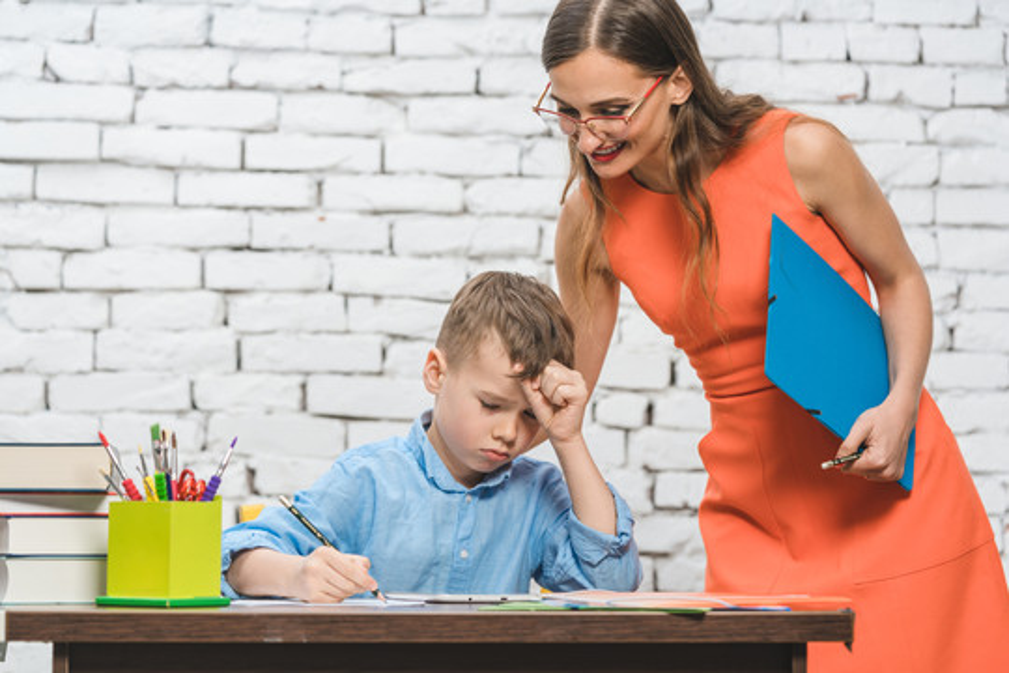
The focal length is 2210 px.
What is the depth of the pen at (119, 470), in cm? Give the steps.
Edges: (97, 432), (138, 501)
Actual span across the line of sight ≈ 7.9 cm
Span in pixels = √((138 − 97)² + (501 − 432)²) = 80 px
Depth = focal length × actual span / span in pixels = 2210 × 7.9 / 80 = 218.2 cm
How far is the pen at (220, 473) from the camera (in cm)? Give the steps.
Edges: (234, 437), (206, 501)
Actual span across the line of sight ≈ 6.9 cm
Span in pixels = √((234 − 206)² + (501 − 437)²) = 70 px
Depth = focal length × actual span / span in pixels = 2210 × 6.9 / 70 = 217.8 cm
